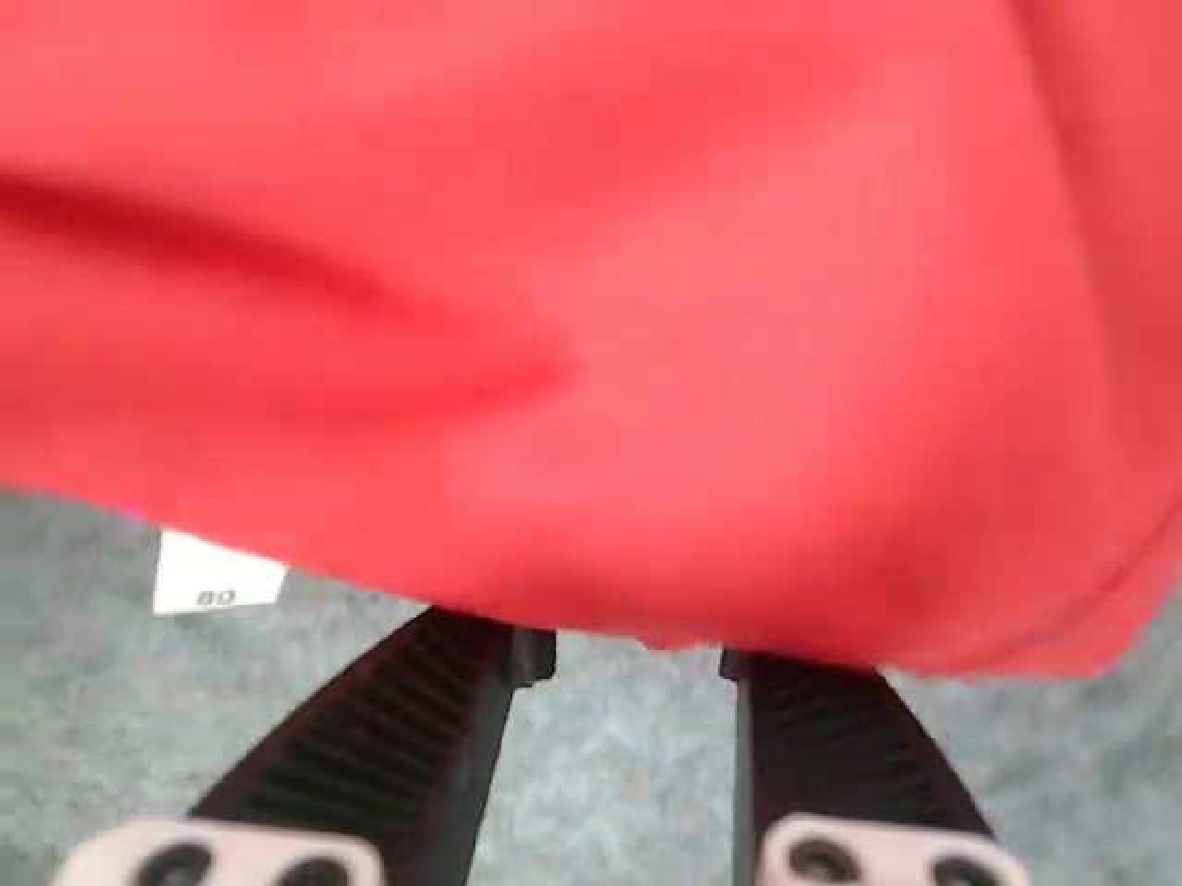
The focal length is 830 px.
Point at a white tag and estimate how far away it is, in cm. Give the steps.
Location: (213, 576)
Opposite edges: (155, 571), (282, 586)
Size in pixels = sqrt((282 - 155)^2 + (586 - 571)^2) = 128 px
Real size: about 2.3 cm
Depth = focal length * real size / size in pixels = 830 * 2.3 / 128 = 14.9 cm
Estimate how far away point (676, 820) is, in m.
0.176
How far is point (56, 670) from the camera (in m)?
0.166
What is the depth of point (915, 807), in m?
0.081
